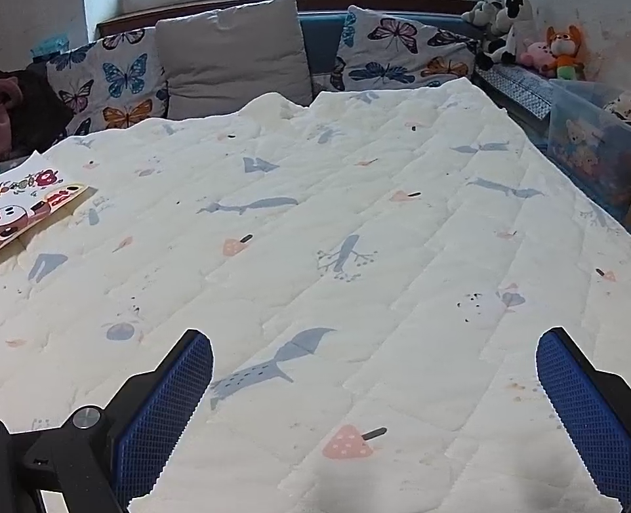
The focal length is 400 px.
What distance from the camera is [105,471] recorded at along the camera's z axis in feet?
0.20

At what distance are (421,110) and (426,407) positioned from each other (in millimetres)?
496

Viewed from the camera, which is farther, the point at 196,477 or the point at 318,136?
the point at 318,136

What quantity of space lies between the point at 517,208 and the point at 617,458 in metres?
0.38

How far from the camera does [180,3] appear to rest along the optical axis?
6.221 feet

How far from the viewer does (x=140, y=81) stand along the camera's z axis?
1.43m

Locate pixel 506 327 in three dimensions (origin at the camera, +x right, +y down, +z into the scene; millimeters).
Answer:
(138, 54, 270)

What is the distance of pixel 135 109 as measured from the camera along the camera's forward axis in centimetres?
145.0

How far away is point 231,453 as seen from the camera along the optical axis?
0.21 meters

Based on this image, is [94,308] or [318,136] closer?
[94,308]

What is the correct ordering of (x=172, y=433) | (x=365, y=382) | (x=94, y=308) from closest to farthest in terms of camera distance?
1. (x=172, y=433)
2. (x=365, y=382)
3. (x=94, y=308)

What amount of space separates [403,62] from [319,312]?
1469mm

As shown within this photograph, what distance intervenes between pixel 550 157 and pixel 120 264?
4.173 ft

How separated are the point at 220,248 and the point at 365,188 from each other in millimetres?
169

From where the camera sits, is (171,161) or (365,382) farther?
(171,161)

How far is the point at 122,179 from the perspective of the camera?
477 mm

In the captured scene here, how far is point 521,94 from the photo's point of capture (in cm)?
129.6

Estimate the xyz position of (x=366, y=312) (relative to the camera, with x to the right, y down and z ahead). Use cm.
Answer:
(3.7, 4.2, 29.5)

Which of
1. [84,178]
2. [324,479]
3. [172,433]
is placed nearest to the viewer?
[172,433]

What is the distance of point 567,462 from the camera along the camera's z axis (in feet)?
0.60

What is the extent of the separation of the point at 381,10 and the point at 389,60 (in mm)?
537

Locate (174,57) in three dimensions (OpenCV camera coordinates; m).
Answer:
(-0.596, -0.778, 1.420)

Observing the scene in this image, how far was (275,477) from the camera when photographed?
202 mm
